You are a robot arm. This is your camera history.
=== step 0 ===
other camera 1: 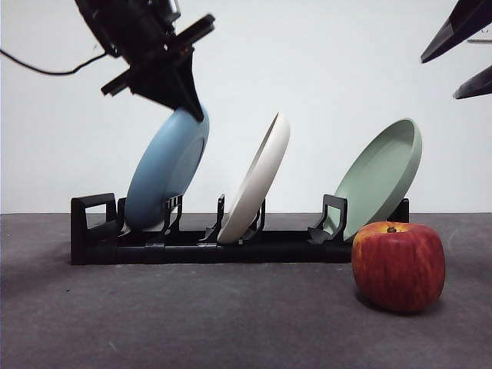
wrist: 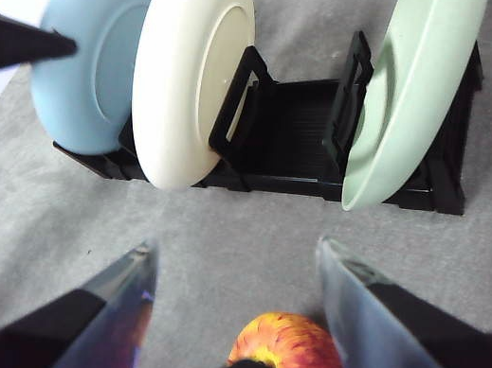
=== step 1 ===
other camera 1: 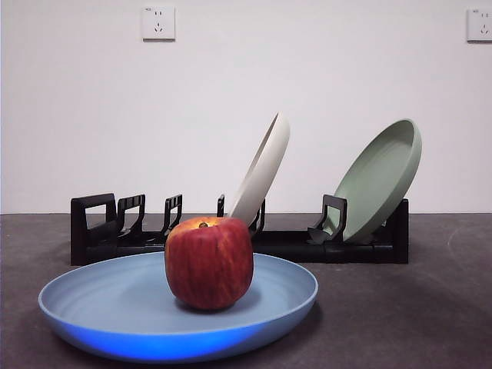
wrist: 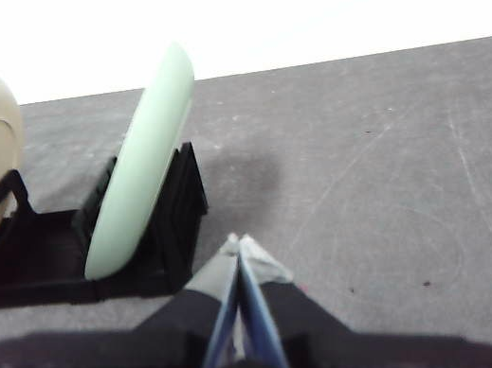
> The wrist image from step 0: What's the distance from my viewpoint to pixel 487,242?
Around 27.9 cm.
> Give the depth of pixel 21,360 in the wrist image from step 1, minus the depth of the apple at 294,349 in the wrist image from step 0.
-19.2 cm.
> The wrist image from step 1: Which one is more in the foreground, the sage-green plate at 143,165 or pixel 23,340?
Pixel 23,340.
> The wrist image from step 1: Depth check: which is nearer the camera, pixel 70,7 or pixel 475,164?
Pixel 475,164.
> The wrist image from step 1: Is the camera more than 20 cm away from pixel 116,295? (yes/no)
Yes.
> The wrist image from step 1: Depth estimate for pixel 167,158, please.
Around 27.9 cm.
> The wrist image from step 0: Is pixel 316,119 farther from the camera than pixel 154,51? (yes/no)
Yes.
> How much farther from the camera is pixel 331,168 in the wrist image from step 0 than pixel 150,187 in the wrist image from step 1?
7.4 cm.
